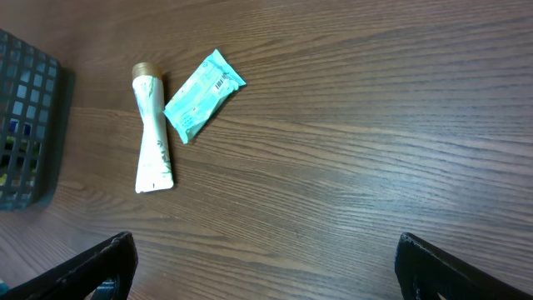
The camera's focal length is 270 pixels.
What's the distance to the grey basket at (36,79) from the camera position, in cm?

57.5

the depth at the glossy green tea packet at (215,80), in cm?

40.1

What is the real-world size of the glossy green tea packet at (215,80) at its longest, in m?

0.124

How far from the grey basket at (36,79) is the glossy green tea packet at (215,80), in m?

0.455

